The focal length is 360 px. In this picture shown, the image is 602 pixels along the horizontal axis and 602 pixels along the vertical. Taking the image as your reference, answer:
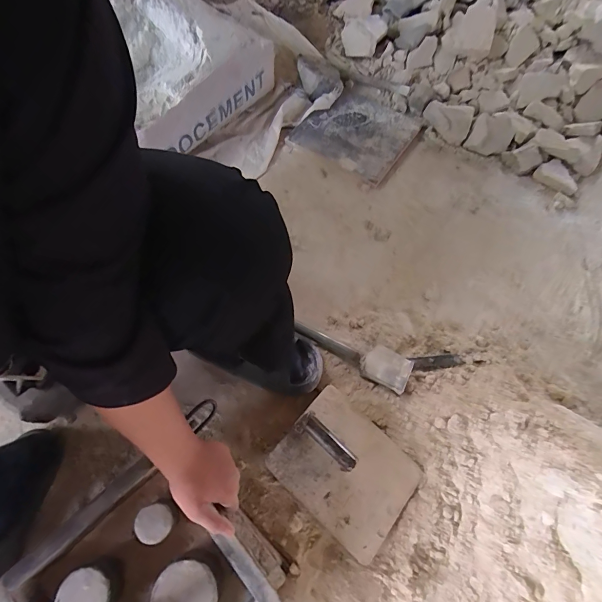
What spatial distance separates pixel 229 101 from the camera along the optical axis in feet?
2.616

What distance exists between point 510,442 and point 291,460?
321 millimetres

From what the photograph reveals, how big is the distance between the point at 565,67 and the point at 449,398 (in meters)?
0.987

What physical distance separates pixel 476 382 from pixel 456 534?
0.231 m

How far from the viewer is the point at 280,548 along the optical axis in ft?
1.750

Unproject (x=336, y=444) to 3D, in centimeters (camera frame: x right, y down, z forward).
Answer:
(5.2, 20.9, 52.9)

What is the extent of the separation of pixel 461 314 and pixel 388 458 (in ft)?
1.012

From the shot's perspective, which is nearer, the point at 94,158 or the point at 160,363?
the point at 94,158

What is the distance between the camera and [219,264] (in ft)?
0.997

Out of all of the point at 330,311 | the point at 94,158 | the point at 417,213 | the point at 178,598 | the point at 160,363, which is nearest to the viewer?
the point at 94,158

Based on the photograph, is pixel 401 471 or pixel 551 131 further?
pixel 551 131

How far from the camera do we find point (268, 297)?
12.80 inches

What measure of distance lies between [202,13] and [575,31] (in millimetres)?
949

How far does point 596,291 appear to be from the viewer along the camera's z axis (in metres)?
0.746

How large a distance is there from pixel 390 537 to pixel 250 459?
241mm

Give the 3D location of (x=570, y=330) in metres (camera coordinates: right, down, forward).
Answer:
(0.528, 0.057, 0.711)

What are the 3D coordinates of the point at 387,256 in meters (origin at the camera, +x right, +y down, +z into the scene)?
(0.178, -0.091, 0.745)

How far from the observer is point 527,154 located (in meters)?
0.867

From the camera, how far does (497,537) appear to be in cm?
49.7

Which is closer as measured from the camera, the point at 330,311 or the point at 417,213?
the point at 330,311

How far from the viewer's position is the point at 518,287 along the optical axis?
29.27 inches

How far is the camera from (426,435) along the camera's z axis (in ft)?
1.887

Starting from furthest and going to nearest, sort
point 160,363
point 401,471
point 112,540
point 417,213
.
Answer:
point 417,213 → point 401,471 → point 112,540 → point 160,363
